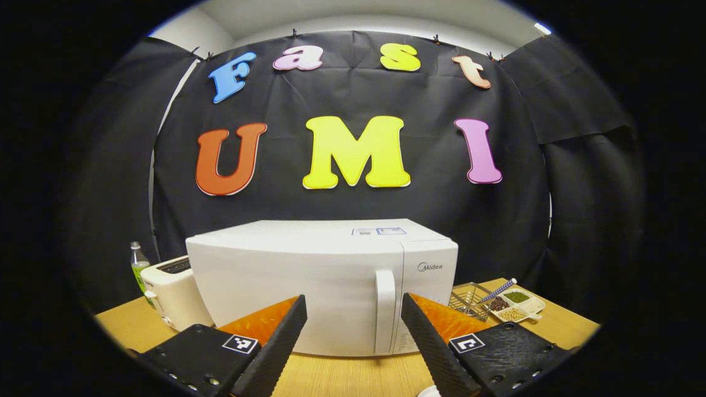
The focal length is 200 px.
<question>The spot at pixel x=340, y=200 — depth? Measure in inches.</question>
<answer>23.9 in</answer>
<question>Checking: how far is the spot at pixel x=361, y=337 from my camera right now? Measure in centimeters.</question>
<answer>21.2 cm</answer>
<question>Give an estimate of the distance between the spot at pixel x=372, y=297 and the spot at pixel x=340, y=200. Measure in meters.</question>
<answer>0.421 m</answer>
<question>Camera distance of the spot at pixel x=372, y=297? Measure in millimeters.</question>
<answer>209 mm</answer>
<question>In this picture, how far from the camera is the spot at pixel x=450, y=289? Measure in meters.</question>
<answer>0.204 m</answer>
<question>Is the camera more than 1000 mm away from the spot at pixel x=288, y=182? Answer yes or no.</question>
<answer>no</answer>
